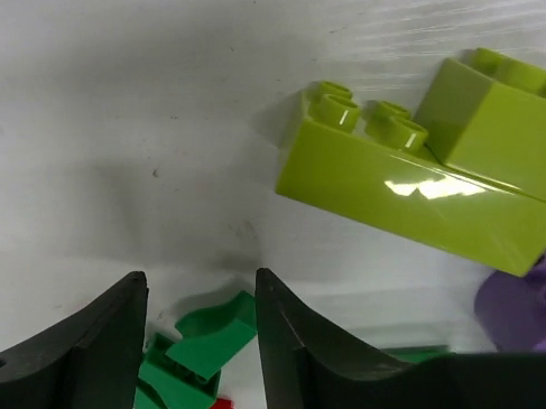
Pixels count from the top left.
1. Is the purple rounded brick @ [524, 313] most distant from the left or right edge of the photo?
left
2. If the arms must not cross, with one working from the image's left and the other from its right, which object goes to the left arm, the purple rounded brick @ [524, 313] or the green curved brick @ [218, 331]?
the green curved brick
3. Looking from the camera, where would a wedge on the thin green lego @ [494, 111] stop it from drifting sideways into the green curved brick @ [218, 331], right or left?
left
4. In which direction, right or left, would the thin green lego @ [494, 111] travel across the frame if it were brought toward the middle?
left
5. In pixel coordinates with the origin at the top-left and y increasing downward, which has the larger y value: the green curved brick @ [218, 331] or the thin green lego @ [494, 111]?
the green curved brick
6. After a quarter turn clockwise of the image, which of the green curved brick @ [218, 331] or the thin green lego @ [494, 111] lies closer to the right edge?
the thin green lego
